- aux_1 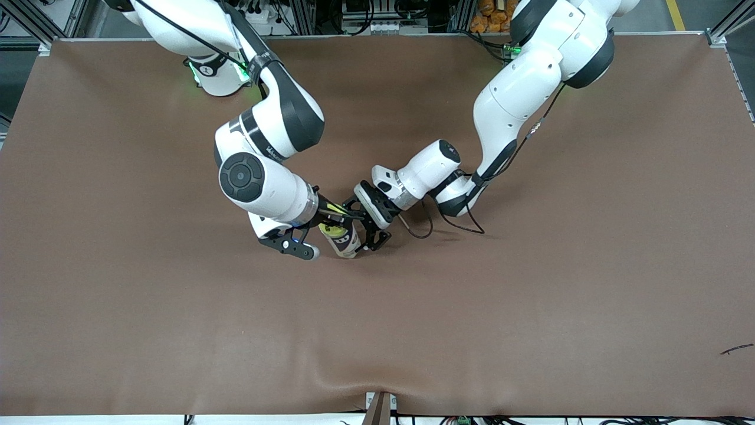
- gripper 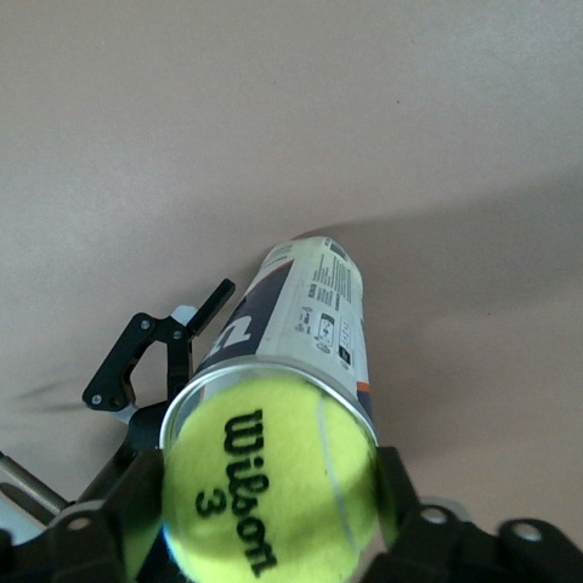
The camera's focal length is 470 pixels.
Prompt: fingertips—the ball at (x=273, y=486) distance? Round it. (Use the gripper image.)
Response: 0.04 m

